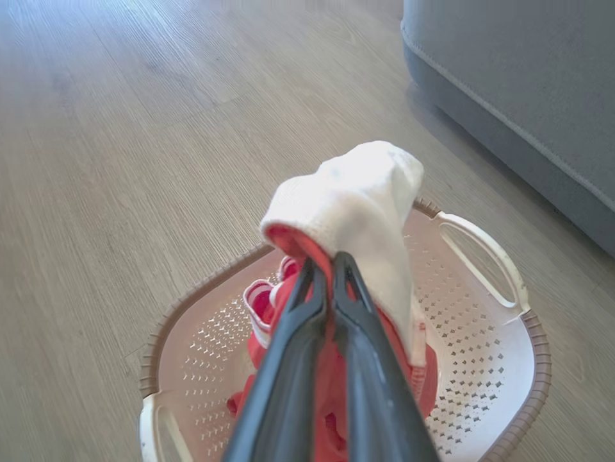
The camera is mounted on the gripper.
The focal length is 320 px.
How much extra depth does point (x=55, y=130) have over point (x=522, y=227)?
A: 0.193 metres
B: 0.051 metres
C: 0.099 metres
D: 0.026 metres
C
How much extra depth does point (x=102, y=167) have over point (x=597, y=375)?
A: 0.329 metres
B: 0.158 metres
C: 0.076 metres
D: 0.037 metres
B
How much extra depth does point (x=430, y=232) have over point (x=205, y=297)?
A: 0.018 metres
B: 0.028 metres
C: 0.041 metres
C
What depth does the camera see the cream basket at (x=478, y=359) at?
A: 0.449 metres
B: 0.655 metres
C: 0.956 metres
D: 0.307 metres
D
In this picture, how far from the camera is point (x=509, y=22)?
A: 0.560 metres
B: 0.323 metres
B
